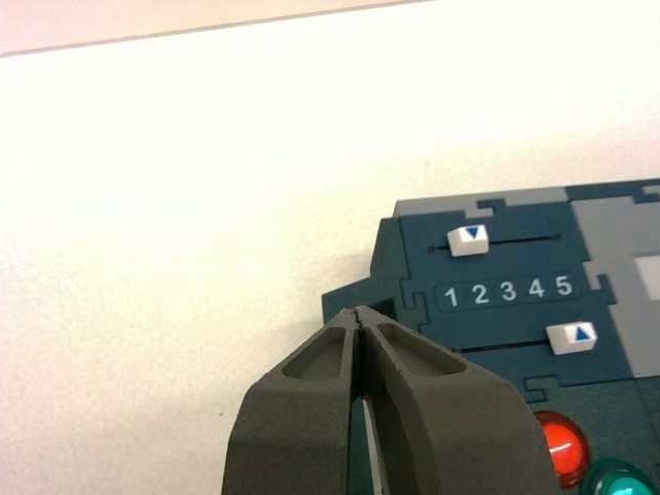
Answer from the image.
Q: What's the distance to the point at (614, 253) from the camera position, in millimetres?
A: 242mm
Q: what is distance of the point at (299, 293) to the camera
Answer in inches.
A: 13in
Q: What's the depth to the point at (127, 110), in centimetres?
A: 39cm
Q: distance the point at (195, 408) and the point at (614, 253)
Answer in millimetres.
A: 265mm
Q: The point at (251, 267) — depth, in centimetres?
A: 33cm
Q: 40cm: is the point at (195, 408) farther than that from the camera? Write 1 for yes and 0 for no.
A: 0
